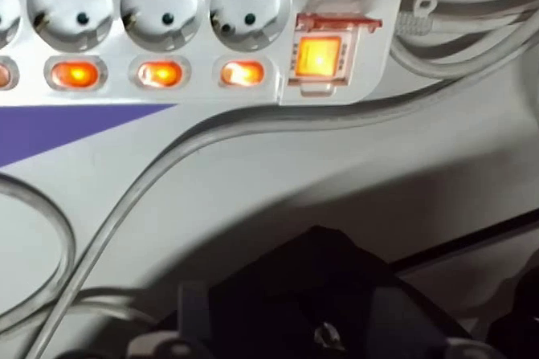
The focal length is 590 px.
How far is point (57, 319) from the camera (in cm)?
40.5
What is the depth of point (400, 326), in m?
0.146
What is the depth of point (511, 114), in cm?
37.6
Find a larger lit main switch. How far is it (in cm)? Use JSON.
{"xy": [316, 56], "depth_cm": 29.8}
